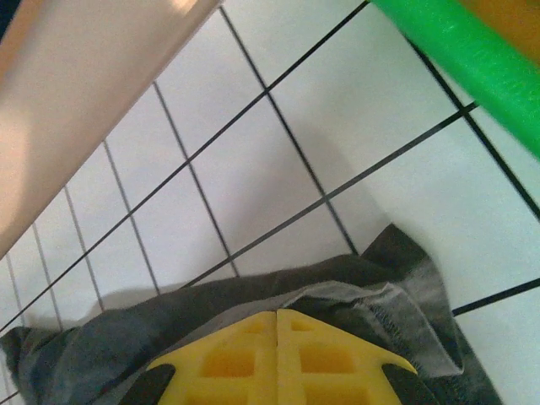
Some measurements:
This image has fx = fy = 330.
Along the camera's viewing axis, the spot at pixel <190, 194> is 0.308 metres out.
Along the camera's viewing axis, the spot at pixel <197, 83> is 0.303 metres out.
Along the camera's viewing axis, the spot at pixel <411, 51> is 0.208 metres out.
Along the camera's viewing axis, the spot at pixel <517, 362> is 0.179 metres out.
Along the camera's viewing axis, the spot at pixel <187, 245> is 0.310 metres out.
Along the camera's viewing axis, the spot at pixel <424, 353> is 0.184 metres out.
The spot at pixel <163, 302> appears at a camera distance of 0.317 metres.
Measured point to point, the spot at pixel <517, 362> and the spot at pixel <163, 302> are 0.274 metres apart.
